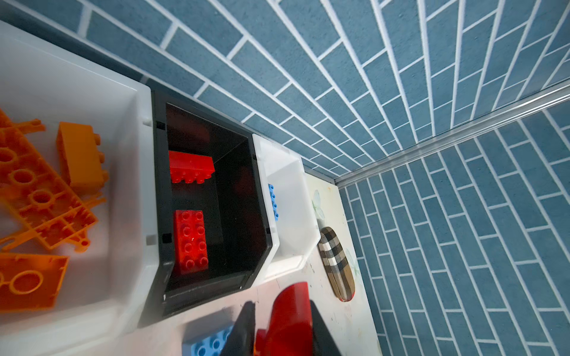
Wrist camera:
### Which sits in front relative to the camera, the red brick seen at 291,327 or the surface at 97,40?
red brick seen at 291,327

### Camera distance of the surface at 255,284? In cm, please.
24.6

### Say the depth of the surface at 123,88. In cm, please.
15.7

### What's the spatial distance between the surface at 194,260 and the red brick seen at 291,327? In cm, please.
17.3

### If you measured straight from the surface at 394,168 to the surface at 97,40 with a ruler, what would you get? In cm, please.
72.7

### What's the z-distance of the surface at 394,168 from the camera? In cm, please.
65.2

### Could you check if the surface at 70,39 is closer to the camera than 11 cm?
no

